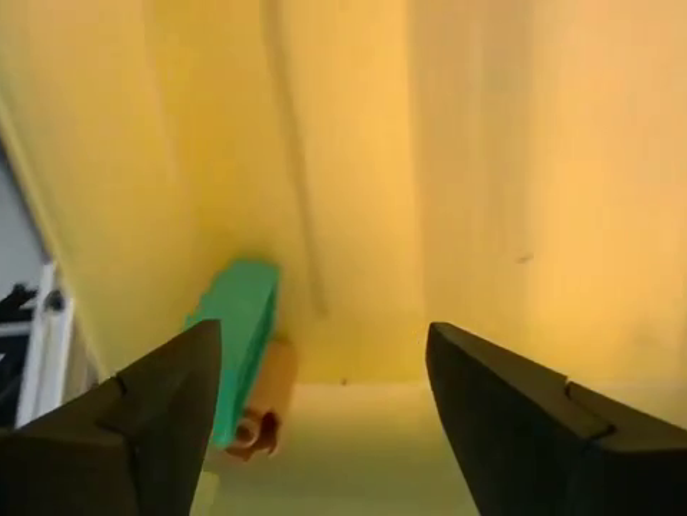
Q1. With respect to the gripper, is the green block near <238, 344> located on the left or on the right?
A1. left

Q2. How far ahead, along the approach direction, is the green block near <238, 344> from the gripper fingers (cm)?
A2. 3.3 cm

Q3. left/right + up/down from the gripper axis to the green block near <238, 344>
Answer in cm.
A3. left: 2.5 cm, down: 2.1 cm

